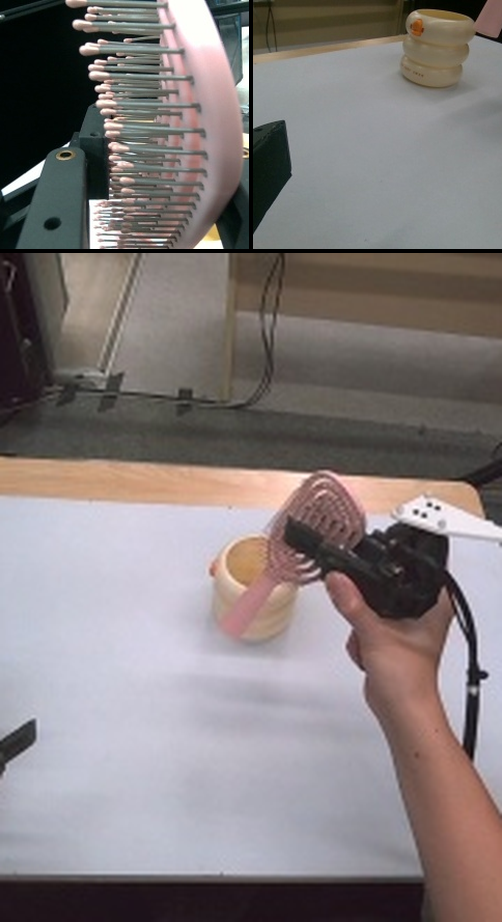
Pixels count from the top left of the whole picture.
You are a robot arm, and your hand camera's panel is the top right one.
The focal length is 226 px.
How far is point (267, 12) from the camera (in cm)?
133.9
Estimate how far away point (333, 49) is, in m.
0.529
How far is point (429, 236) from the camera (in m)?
0.161
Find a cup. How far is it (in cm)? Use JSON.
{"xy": [437, 48], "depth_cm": 31.9}
